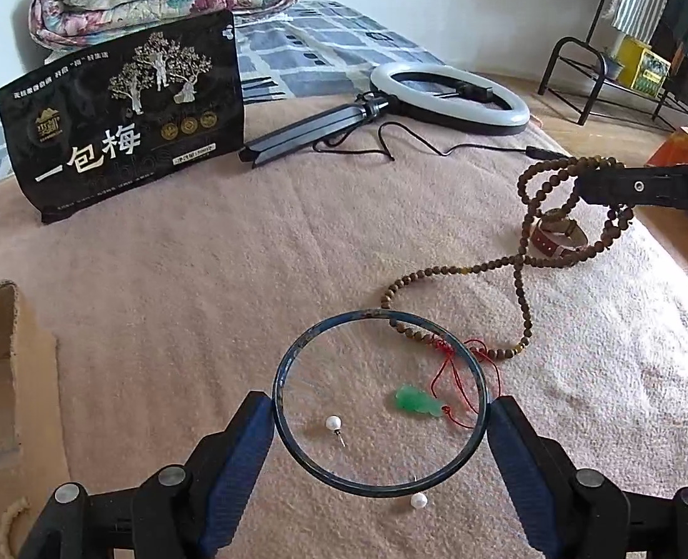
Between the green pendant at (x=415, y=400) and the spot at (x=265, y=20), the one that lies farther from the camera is the spot at (x=265, y=20).
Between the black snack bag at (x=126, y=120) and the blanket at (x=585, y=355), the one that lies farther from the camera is the black snack bag.
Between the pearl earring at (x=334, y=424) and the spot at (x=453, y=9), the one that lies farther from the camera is the spot at (x=453, y=9).
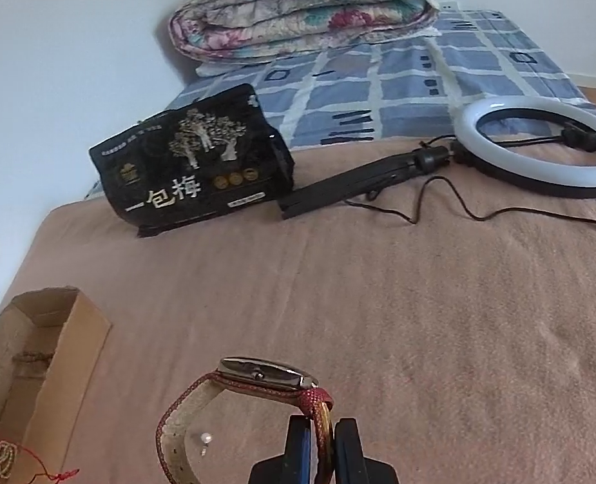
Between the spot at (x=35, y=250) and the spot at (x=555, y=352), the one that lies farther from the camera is the spot at (x=35, y=250).
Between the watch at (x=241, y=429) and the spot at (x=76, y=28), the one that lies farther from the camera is the spot at (x=76, y=28).
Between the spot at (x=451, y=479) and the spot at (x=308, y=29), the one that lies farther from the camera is the spot at (x=308, y=29).
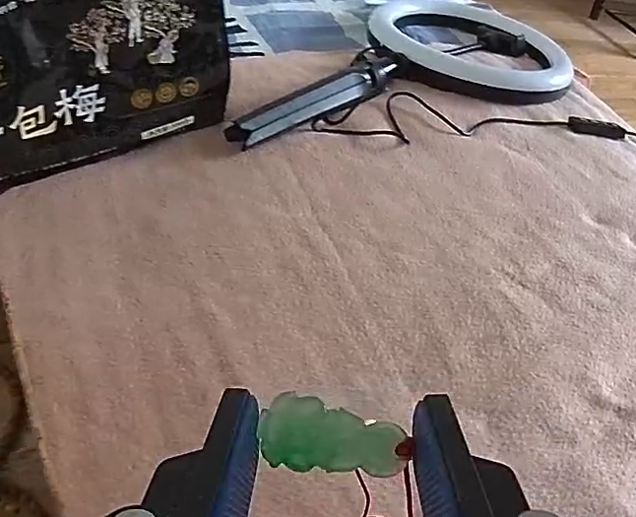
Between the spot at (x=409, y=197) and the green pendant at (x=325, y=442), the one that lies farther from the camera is the spot at (x=409, y=197).
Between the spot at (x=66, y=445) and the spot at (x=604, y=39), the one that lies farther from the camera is the spot at (x=604, y=39).
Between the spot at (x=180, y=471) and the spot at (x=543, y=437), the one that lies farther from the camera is the spot at (x=543, y=437).
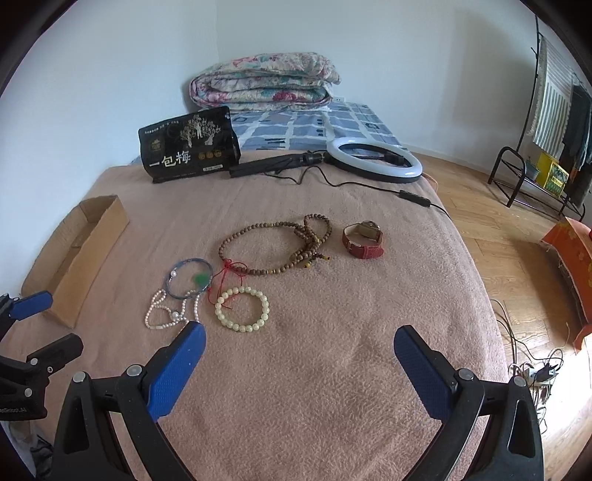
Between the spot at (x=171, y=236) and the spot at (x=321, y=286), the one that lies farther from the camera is the spot at (x=171, y=236).
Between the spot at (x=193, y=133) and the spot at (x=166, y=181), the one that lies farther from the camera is the spot at (x=166, y=181).
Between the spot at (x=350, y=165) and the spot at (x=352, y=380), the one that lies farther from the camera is the spot at (x=350, y=165).
